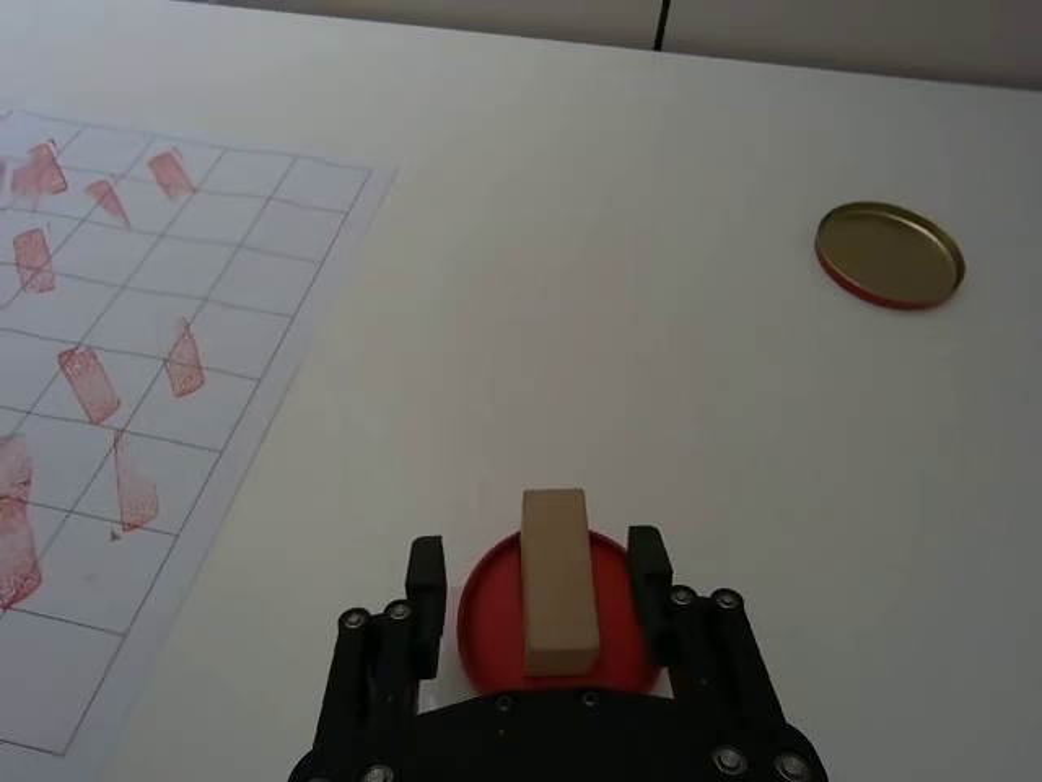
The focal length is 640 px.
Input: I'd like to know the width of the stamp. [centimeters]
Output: 1.9 cm
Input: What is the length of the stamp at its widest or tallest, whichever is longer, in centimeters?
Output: 4.8 cm
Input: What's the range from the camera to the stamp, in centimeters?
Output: 17.4 cm
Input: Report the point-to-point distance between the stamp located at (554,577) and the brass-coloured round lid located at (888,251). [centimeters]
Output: 22.5 cm
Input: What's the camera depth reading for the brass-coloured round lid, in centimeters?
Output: 28.8 cm
